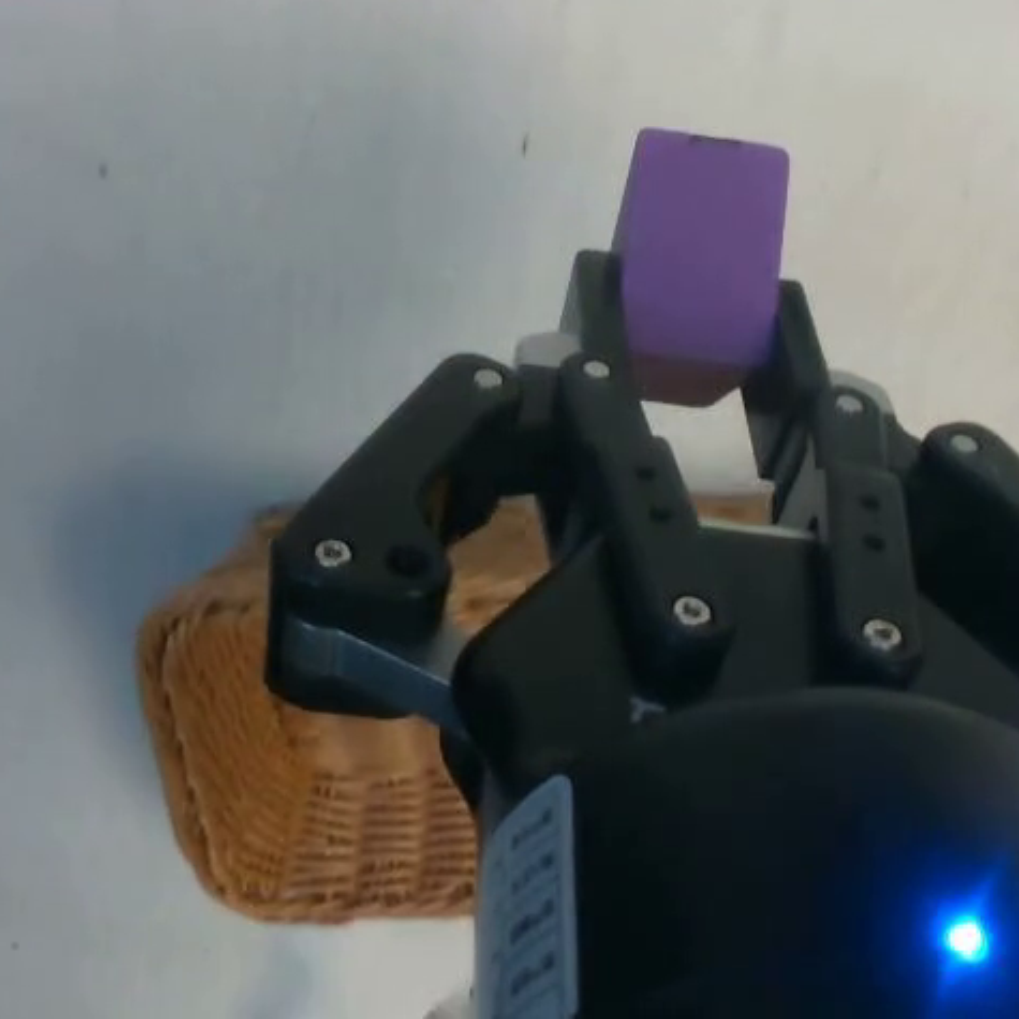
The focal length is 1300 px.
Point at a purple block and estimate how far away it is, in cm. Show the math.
Location: (702, 209)
Edges: (684, 401), (707, 138)
Size in the image = sqrt((707 - 684)^2 + (401 - 138)^2) = 264 px
Real size ≈ 4.3 cm
Depth = focal length * real size / size in the image = 1300 * 4.3 / 264 = 21.2 cm
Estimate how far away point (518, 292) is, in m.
0.382
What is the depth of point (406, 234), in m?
0.368
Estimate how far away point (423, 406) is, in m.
0.176
